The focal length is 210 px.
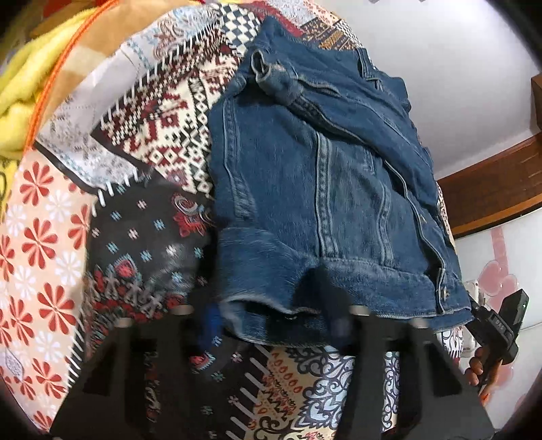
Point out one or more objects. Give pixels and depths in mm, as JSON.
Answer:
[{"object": "blue denim jacket", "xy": [314, 189], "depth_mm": 162}]

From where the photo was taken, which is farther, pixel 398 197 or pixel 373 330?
pixel 398 197

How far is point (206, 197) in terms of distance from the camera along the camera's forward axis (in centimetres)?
15.8

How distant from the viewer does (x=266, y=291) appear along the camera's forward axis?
98mm

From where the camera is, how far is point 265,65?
186 millimetres

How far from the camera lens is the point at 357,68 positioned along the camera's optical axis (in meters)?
0.312

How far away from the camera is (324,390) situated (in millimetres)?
87

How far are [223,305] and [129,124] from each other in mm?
177

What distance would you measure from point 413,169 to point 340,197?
0.235 m

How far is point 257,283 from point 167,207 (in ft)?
0.289

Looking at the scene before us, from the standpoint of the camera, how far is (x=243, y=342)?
10.8 cm

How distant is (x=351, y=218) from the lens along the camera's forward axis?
160mm

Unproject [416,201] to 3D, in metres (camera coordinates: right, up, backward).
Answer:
(0.258, 0.029, -0.307)

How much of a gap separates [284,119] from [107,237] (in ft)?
0.592

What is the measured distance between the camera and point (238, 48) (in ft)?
0.737

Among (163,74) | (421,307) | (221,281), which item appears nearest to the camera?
(221,281)

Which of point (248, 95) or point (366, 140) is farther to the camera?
point (366, 140)

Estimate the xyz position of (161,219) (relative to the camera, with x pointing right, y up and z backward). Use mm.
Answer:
(-77, -1, -130)
